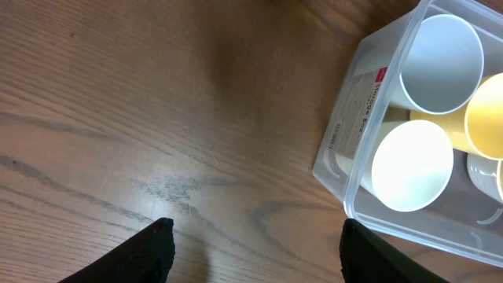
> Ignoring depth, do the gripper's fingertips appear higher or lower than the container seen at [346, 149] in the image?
Lower.
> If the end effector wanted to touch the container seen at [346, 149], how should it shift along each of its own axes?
Right by 8.0 cm, down by 2.9 cm, forward by 12.3 cm.
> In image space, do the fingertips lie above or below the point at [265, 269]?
Above.
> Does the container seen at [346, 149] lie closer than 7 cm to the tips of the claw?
No.
